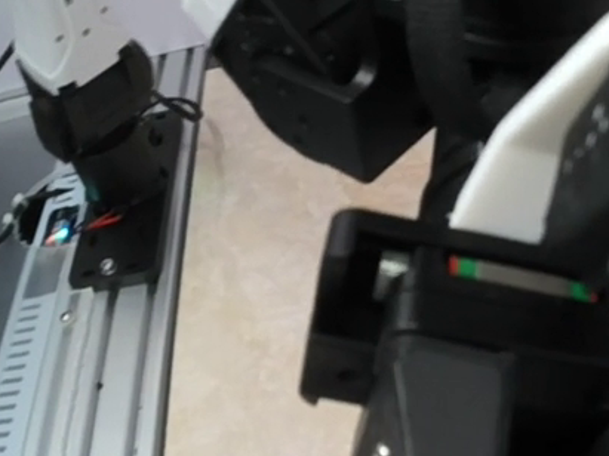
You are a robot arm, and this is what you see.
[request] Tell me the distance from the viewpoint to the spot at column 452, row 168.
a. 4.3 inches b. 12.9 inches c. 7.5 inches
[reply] c. 7.5 inches
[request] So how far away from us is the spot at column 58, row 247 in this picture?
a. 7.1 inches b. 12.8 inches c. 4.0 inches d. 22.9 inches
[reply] d. 22.9 inches
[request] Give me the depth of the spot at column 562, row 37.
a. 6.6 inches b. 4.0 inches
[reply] a. 6.6 inches
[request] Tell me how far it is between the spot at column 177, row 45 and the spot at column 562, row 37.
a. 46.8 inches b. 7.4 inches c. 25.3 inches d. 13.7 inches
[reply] c. 25.3 inches
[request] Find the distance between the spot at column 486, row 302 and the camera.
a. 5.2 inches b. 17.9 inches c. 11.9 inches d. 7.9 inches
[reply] a. 5.2 inches
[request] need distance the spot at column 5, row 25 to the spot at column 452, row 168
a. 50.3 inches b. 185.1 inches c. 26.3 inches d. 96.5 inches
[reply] c. 26.3 inches
